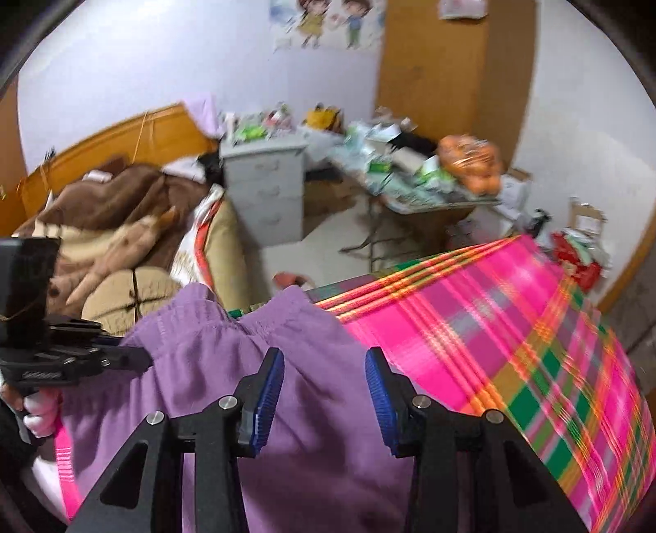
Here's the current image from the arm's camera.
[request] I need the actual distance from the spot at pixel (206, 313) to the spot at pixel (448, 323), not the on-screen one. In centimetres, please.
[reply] I get 21.7 centimetres.
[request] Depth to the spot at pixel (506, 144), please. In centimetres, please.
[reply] Looks like 97.4 centimetres.
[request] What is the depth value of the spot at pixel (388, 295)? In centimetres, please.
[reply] Roughly 24.0 centimetres.
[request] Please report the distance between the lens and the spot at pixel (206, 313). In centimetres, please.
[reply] It's about 18.7 centimetres away.
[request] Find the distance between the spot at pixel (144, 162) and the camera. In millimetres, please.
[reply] It's roughly 892 millimetres from the lens.
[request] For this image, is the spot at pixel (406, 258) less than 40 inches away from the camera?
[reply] no
